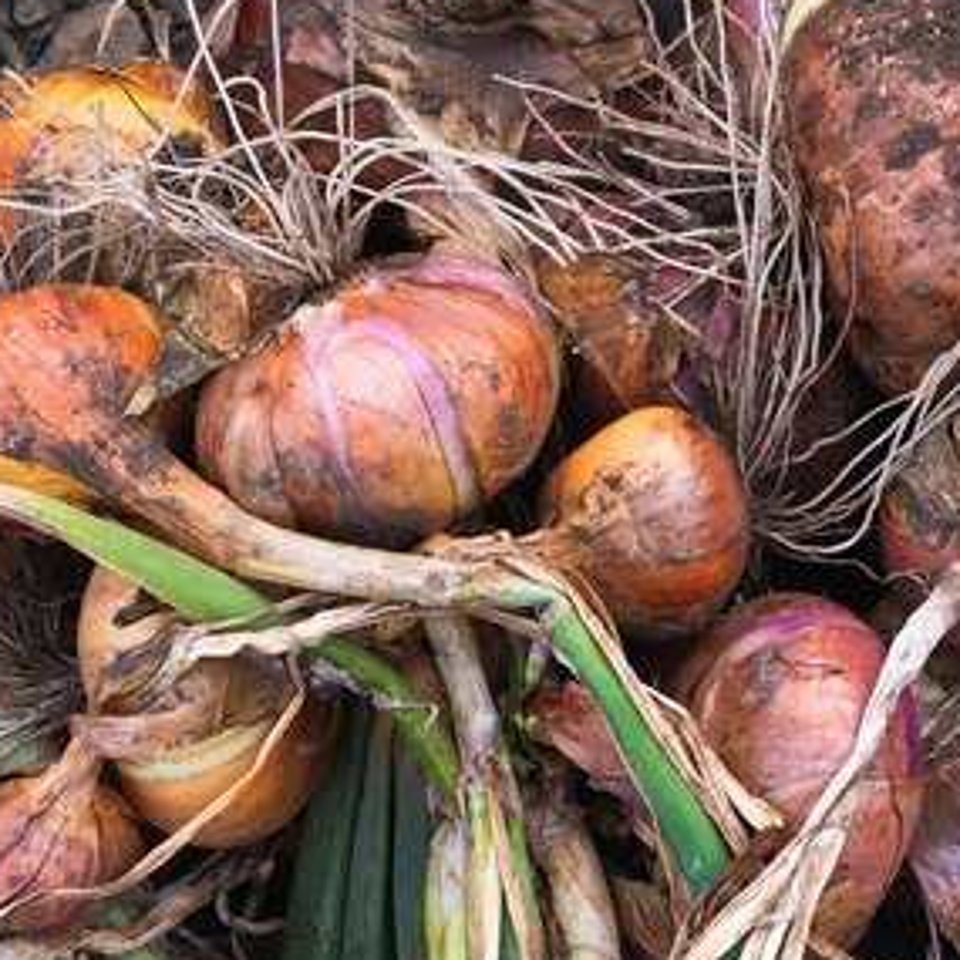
longest side of the yellow onion at (385,402): 6.9 cm
